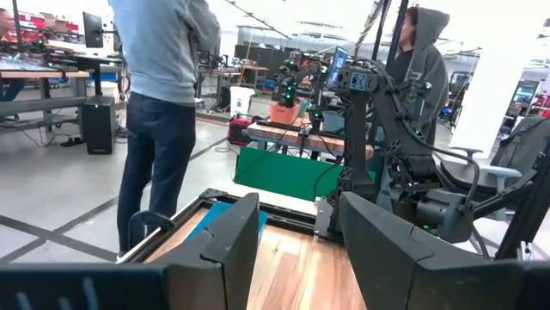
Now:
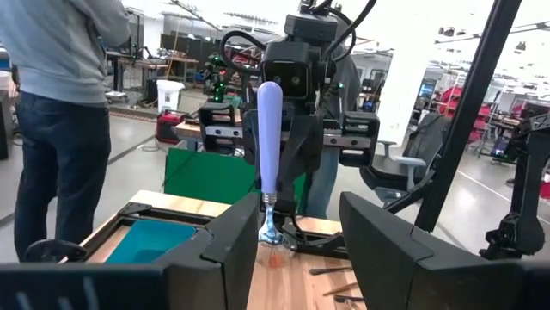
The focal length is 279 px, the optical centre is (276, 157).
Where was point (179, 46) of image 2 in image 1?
[251, 55]
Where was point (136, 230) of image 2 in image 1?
[213, 212]
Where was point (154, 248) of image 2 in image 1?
hidden
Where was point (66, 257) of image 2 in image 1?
[159, 228]
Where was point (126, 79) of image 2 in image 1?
[204, 87]
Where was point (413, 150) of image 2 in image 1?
[505, 159]
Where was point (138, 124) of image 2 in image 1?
[213, 127]
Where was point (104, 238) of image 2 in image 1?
[188, 216]
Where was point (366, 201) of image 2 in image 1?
on the gripper
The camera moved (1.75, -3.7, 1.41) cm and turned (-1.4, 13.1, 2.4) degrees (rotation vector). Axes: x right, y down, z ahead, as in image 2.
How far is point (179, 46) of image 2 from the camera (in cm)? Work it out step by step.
Match in image 1: (251, 55)
Lens distortion: small
Corrected for the turn = (251, 55) rotated by (1.4, -13.1, -2.4) degrees = (179, 44)
Shift in y = 44 - 46 = -2 px, too small to triangulate
Depth by eye ≈ 509.3 cm
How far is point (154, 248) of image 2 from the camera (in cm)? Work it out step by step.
Match in image 1: hidden, so can't triangulate
Depth by eye ≈ 60.0 cm
